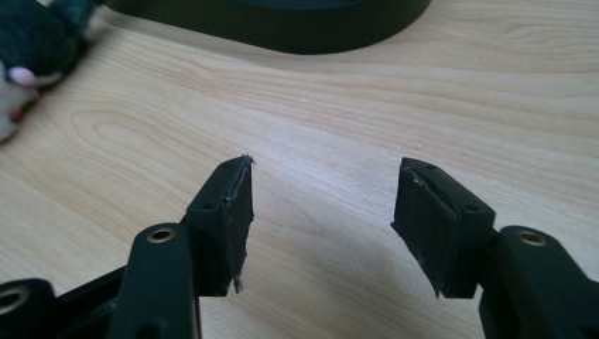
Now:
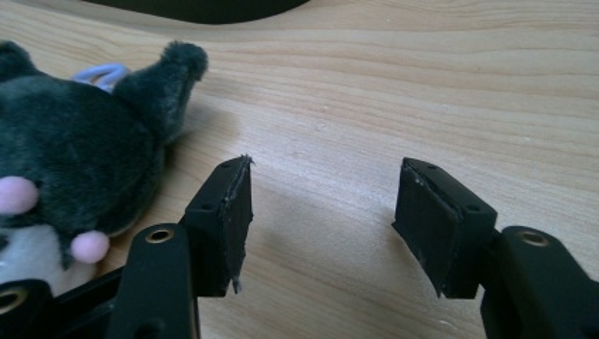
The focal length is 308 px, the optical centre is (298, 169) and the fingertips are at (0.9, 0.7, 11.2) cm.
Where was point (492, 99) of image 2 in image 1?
[591, 146]
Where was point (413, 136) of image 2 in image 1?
[506, 178]
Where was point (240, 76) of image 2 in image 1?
[331, 108]
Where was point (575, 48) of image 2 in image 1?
out of view
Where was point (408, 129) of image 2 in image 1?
[503, 171]
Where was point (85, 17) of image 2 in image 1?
[176, 42]
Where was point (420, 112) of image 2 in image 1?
[515, 155]
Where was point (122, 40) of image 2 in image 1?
[212, 65]
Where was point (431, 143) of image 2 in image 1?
[524, 186]
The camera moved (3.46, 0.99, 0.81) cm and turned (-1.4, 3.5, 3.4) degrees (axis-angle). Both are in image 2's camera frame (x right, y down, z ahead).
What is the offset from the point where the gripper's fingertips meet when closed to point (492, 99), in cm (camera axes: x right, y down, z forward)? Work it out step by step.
Match in image 1: (591, 146)
Lens distortion: small
Corrected for the turn = (591, 146) rotated by (1.4, -3.5, -3.4) degrees = (556, 124)
Parallax in x = 556 - 492 = 64 px
Pixels from centre = 556 - 298 = 258 px
Depth = (focal length · move right - pixels from centre · move ahead) / parallax = (308 · 3.46 - 258 · 0.81) / 64 = (1065.68 - 208.98) / 64 = 856.7 / 64 = 13.4 cm
Right of the camera = (x - centre x) · depth / focal length = (492 - 298) · 13.4 / 308 = 8.4 cm
Down from the camera = (y - centre y) · depth / focal length = (99 - 169) · 13.4 / 308 = -3.0 cm
Offset = (right, down, depth) - fingertips = (8.4, -3.0, 13.4) - (0.9, 0.7, 11.2) = (7.5, -3.7, 2.2) cm
If I closed now, would that point be between the fingertips? no
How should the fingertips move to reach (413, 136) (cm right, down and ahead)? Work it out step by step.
Match in image 1: (506, 178)
Lens distortion: small
Corrected for the turn = (506, 178) rotated by (1.4, -3.5, -3.4) degrees = (480, 159)
Parallax in x = 480 - 413 = 67 px
Pixels from centre = 480 - 298 = 182 px
Depth = (focal length · move right - pixels from centre · move ahead) / parallax = (308 · 3.46 - 182 · 0.81) / 67 = (1065.68 - 147.42) / 67 = 918.26 / 67 = 13.7 cm
Right of the camera = (x - centre x) · depth / focal length = (413 - 298) · 13.7 / 308 = 5.1 cm
Down from the camera = (y - centre y) · depth / focal length = (136 - 169) · 13.7 / 308 = -1.5 cm
Offset = (right, down, depth) - fingertips = (5.1, -1.5, 13.7) - (0.9, 0.7, 11.2) = (4.2, -2.2, 2.5) cm
If I closed now, would that point be between the fingertips? no
